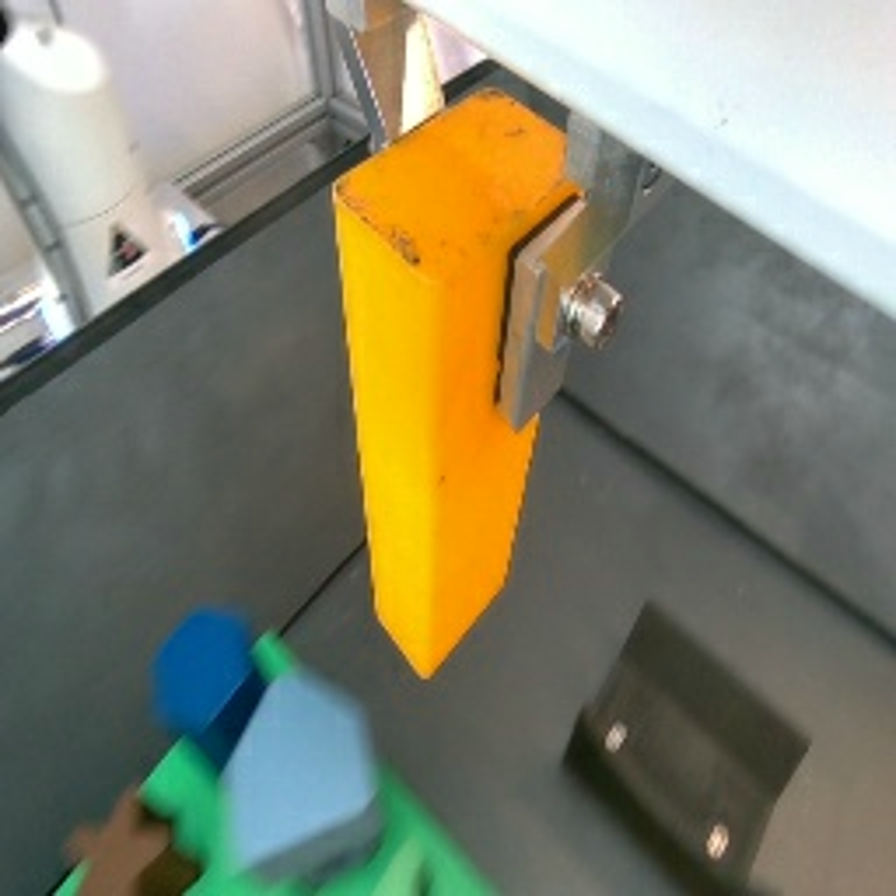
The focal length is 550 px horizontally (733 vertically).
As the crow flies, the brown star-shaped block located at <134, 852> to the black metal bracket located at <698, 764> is 14 inches.
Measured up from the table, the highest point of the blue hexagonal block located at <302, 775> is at 6 inches.
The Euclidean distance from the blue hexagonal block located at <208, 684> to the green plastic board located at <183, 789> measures 4 inches.
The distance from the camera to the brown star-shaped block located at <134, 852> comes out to 11 inches.
